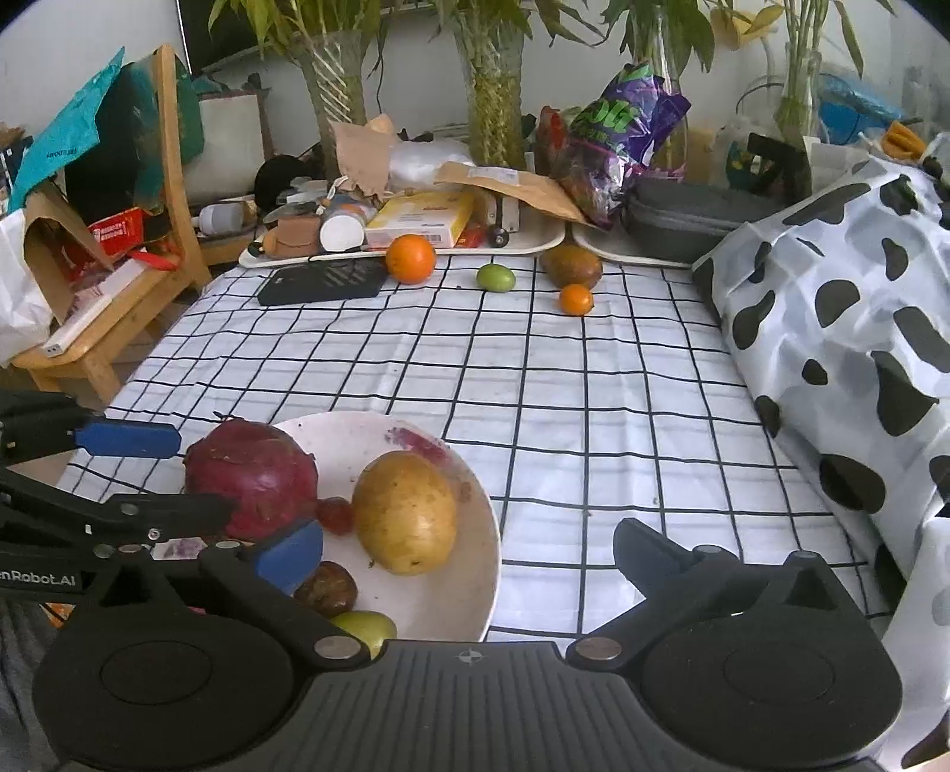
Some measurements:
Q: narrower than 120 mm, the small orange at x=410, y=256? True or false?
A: true
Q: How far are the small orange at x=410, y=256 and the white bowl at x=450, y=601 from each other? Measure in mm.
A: 330 mm
